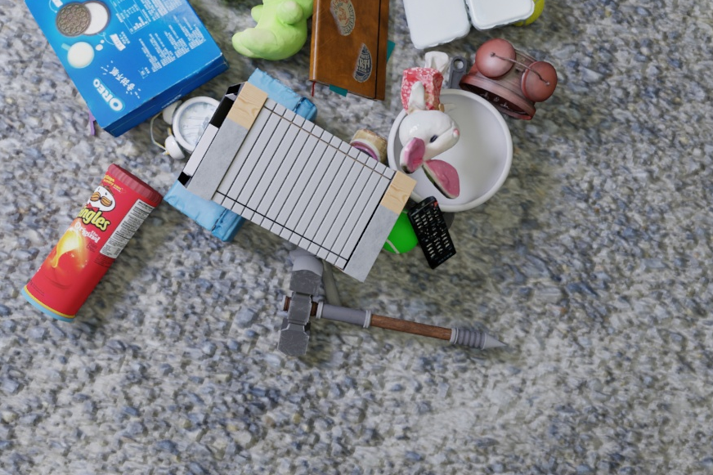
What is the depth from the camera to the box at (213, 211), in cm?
107.0
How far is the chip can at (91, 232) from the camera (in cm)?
104.8
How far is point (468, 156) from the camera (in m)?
1.05
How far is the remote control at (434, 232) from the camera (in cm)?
106.8
